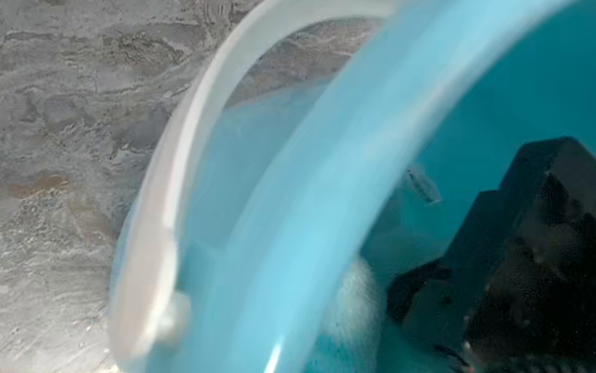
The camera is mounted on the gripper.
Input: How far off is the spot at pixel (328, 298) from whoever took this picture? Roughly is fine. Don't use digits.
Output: six centimetres
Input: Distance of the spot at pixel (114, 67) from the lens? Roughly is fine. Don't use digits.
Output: twenty-three centimetres
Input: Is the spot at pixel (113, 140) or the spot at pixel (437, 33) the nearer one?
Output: the spot at pixel (437, 33)
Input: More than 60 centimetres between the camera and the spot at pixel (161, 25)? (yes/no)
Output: no
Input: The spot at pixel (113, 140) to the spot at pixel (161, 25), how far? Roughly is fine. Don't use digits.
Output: six centimetres
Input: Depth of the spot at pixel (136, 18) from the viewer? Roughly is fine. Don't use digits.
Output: twenty-three centimetres
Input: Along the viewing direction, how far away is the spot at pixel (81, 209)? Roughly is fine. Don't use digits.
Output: twenty-three centimetres
